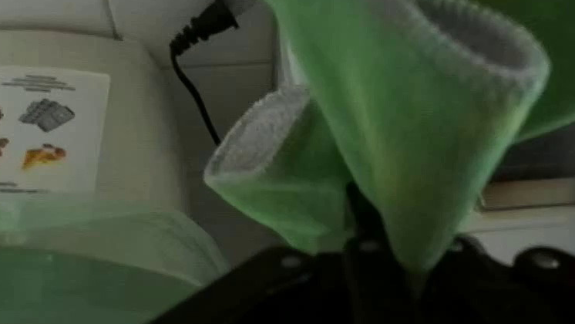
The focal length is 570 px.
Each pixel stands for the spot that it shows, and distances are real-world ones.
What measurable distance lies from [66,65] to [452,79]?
0.999 feet

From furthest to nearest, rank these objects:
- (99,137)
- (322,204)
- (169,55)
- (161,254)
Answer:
(169,55), (99,137), (161,254), (322,204)

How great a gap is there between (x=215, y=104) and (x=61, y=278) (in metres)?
0.239

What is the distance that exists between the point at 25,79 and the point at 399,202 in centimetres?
28.7

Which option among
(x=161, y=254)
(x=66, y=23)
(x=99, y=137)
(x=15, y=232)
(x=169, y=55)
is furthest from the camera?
(x=169, y=55)

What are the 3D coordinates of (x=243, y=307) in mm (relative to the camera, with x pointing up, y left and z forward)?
(-27, 8, 104)

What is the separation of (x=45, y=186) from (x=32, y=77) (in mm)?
85

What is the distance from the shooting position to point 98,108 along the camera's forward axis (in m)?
0.336

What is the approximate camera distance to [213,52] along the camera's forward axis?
1.366 feet

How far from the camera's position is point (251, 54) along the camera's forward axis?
0.422 metres

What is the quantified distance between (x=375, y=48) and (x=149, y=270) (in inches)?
7.48

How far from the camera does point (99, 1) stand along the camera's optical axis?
36.8 cm

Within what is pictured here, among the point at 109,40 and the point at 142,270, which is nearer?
the point at 142,270

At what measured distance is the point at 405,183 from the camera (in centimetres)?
11.7

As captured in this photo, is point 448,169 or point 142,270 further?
point 142,270

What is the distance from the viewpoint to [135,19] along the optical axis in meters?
0.383

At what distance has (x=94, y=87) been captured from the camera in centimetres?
34.4

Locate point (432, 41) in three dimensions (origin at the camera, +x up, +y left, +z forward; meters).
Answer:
(0.022, -0.026, 0.102)

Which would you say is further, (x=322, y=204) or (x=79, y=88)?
(x=79, y=88)

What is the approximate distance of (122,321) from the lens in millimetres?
259

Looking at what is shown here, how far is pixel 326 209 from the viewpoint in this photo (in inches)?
6.22

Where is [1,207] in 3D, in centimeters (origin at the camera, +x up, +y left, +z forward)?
(-2.1, 12.8, 25.1)
